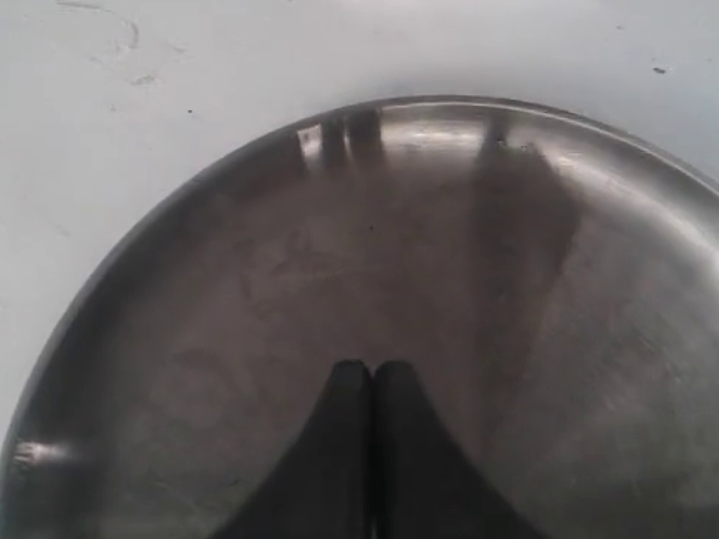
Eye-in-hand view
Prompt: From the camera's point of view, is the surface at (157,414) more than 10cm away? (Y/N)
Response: Y

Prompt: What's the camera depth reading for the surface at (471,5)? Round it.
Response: 28cm from the camera.

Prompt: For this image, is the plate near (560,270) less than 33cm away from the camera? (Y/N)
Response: Y

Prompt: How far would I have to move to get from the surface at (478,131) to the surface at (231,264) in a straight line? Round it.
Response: Close to 9cm.

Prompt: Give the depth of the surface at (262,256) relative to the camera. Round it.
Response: The surface at (262,256) sits about 22cm away.

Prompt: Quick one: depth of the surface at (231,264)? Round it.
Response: Close to 22cm.

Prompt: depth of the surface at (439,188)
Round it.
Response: 23cm, roughly.

